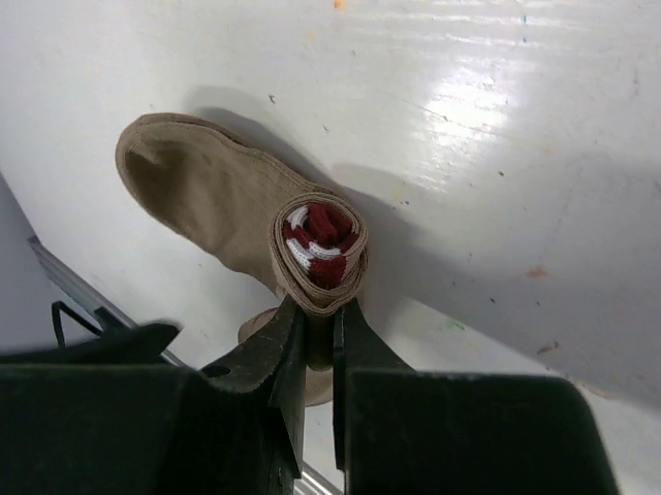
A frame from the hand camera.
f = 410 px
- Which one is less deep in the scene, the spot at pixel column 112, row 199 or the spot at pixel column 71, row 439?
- the spot at pixel column 71, row 439
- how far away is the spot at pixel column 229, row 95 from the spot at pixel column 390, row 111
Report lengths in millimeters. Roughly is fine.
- 73 millimetres
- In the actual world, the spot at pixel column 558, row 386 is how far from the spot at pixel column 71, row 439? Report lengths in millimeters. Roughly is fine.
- 39 millimetres
